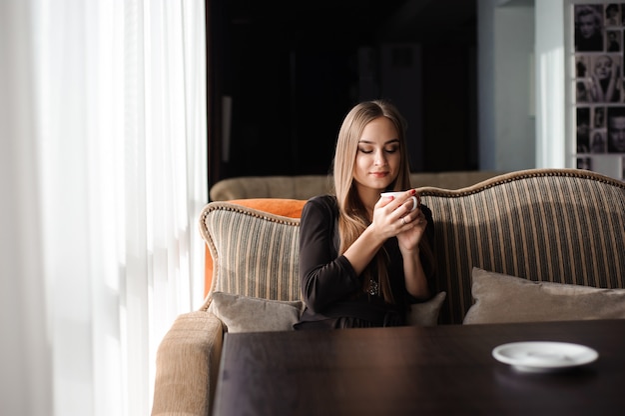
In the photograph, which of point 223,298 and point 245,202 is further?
point 245,202

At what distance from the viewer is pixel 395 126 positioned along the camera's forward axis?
219 centimetres

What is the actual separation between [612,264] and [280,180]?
2701 mm

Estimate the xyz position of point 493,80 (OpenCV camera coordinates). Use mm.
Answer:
(1626, -1143, 7000)

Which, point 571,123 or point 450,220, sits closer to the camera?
point 450,220

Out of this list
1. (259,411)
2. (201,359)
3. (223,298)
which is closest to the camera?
(259,411)

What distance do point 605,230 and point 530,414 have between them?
1.36 m

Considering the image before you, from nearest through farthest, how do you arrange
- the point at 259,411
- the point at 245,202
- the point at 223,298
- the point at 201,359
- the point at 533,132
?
the point at 259,411
the point at 201,359
the point at 223,298
the point at 245,202
the point at 533,132

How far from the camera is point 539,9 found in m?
6.27

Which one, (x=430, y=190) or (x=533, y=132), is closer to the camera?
(x=430, y=190)

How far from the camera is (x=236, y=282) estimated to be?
87.7 inches

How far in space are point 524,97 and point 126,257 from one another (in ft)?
18.3

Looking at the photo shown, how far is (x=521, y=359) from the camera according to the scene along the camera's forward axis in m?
1.18

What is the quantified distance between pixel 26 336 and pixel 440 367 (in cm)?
65

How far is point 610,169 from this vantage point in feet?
19.7

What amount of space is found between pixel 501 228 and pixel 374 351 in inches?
40.0

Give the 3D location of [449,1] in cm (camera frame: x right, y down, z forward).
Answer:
(150, -225, 850)

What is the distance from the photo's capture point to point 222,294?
6.69 ft

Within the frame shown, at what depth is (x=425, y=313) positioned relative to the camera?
2055mm

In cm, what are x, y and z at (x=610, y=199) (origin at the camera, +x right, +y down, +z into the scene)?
(86, -2, 224)

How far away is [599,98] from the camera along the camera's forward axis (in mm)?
5926

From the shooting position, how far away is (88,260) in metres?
1.51

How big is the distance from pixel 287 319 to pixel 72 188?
0.77m
